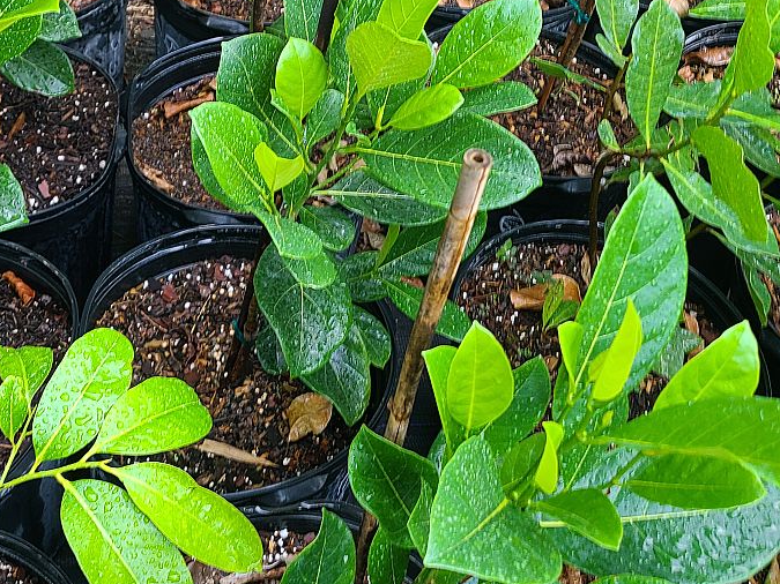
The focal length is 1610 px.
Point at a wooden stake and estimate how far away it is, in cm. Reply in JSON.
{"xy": [430, 321], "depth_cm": 100.3}
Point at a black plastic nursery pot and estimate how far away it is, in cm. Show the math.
Pixel: (244, 247)
Endpoints: (151, 242), (348, 489)
Apparent size = sqrt((348 - 151)^2 + (489 - 242)^2) = 316 px
True size: about 29.7 cm
Depth = focal length * true size / apparent size = 1610 * 29.7 / 316 = 151.3 cm
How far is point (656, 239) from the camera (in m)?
0.957
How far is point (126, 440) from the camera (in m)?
1.030
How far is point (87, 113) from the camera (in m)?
1.711
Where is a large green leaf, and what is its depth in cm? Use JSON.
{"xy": [764, 447], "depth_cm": 86.6}
